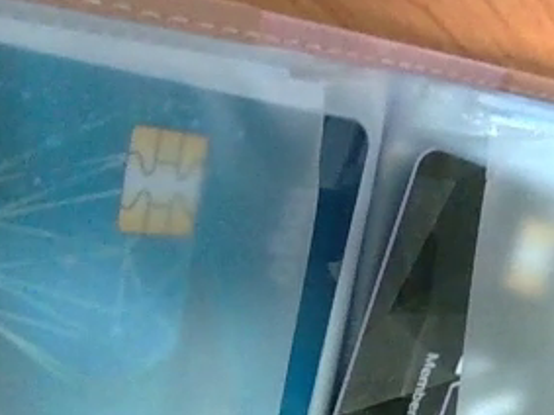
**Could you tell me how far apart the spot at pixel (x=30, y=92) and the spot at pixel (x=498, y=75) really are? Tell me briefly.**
Estimated: 7.1 cm.

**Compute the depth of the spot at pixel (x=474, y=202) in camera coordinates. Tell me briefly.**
Approximately 10.7 cm.

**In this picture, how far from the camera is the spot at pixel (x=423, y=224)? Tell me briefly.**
Maybe 10.3 cm.

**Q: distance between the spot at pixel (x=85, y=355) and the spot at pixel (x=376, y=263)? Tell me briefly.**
About 3.9 cm apart.

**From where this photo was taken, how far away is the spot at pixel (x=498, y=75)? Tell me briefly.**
Depth: 11.7 cm.

